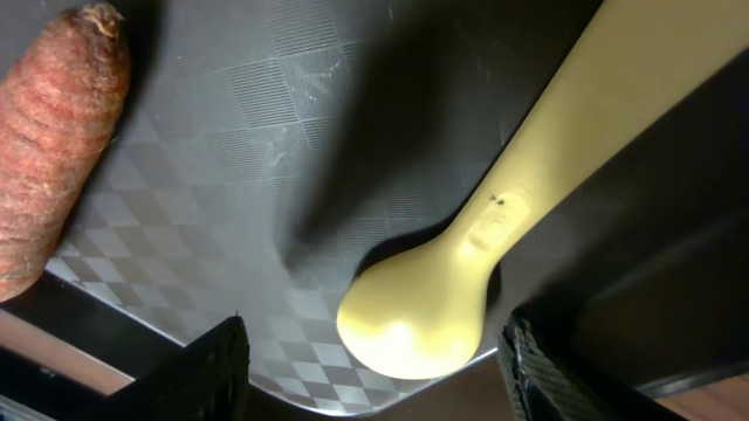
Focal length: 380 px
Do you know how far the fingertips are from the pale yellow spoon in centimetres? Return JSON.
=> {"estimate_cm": 8.2}
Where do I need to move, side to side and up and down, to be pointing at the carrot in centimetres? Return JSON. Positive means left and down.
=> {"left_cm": 6.2, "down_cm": -6.2}
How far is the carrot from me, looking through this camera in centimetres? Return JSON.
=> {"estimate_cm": 7.6}
